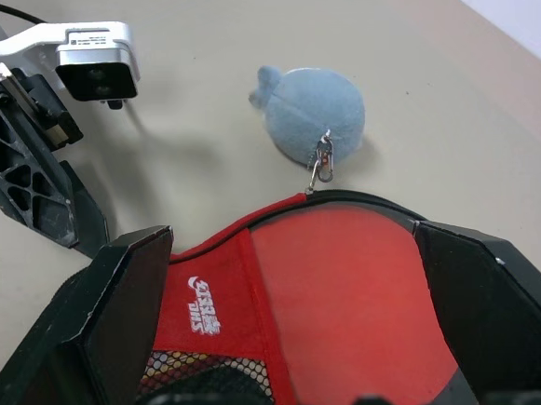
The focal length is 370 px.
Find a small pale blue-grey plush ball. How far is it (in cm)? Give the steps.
Location: (316, 115)
Edge pixels: (263, 115), (364, 119)
Size in the image = sqrt((364 - 263)**2 + (119 - 115)**2) = 101 px
True size ~ 7.0 cm
Depth = focal length * true size / size in the image = 370 * 7.0 / 101 = 25.6 cm
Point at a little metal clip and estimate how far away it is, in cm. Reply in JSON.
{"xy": [320, 167], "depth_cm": 25.9}
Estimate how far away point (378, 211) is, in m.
0.27
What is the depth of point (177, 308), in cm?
20.2
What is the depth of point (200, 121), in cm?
29.6
